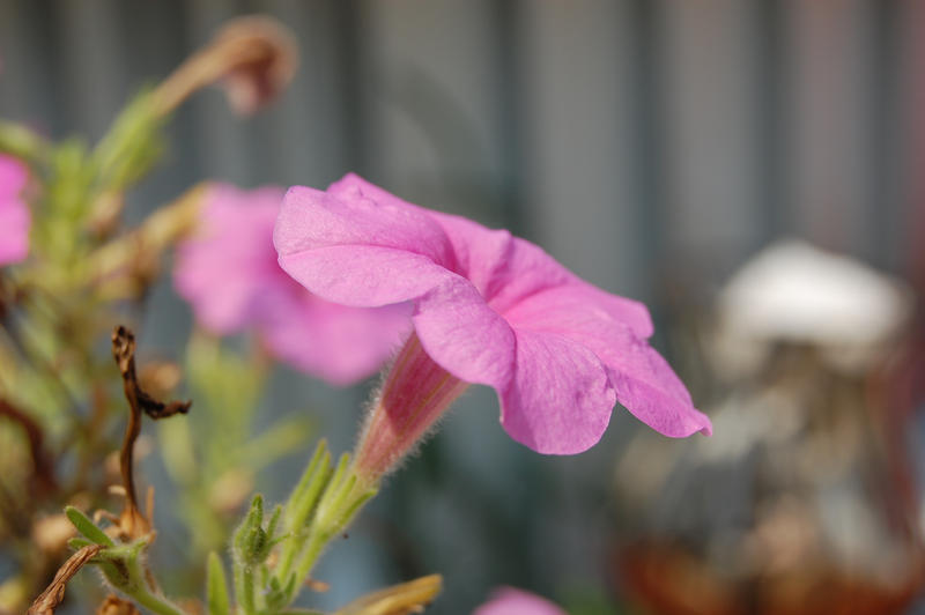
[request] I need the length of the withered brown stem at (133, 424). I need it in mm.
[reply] 29mm.
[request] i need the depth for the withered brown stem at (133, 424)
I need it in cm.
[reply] 20.5cm.
